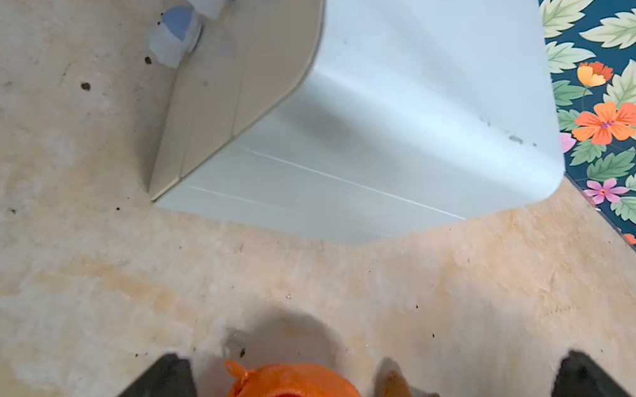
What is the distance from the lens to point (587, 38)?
1.330 feet

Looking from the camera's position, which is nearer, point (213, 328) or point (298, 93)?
point (298, 93)

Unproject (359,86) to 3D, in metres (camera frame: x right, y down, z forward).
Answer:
(0.013, -0.031, 0.121)

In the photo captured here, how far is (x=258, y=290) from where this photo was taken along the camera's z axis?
10.56 inches

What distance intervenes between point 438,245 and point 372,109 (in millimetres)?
259

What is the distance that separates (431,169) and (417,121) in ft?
0.10

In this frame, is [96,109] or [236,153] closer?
[236,153]

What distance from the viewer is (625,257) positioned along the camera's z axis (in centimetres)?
59.1

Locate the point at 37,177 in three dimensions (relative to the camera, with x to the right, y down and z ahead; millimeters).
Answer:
(-130, -12, 222)

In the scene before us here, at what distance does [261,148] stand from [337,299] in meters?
0.17

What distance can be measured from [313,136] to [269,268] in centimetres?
14.6

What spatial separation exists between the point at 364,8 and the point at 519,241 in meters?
0.39

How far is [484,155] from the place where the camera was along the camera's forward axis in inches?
5.99

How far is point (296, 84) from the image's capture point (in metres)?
0.12

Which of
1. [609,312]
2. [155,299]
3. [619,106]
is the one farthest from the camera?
[609,312]

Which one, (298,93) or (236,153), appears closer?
(298,93)

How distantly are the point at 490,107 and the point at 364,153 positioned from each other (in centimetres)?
5.1

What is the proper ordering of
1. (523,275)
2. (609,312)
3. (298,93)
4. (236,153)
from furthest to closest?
(609,312), (523,275), (236,153), (298,93)

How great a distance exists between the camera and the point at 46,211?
22.1 cm

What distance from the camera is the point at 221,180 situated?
0.623 feet

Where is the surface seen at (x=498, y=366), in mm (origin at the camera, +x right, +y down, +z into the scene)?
(160, 137, 373)

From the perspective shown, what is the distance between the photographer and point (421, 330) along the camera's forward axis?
1.092 feet

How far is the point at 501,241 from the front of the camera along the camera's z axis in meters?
0.42
